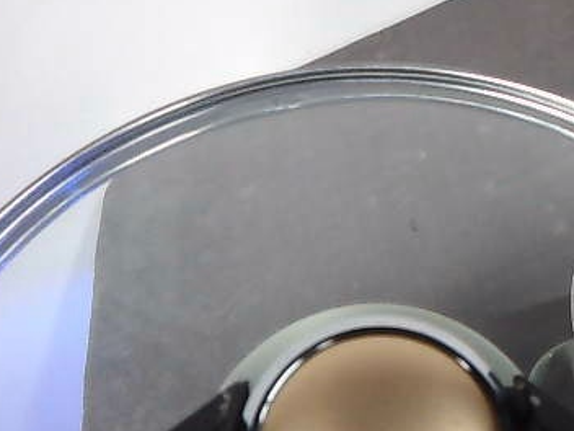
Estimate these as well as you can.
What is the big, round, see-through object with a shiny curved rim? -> A glass lid
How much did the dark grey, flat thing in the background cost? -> I can't tell its price from the photo.
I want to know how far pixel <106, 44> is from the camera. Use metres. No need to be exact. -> 0.82 metres.
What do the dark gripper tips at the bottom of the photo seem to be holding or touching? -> A round knob with a tan top
